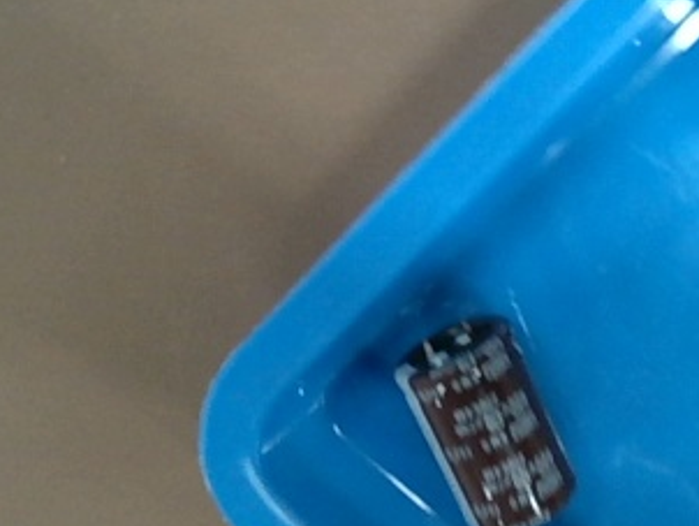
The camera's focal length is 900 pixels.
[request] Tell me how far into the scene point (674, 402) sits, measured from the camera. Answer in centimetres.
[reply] 22.0
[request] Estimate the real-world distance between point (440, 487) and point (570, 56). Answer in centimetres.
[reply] 11.9
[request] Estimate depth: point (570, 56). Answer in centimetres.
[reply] 17.5
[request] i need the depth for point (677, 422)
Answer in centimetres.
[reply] 22.2
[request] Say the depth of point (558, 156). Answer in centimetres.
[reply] 20.8
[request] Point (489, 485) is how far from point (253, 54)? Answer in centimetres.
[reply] 11.5
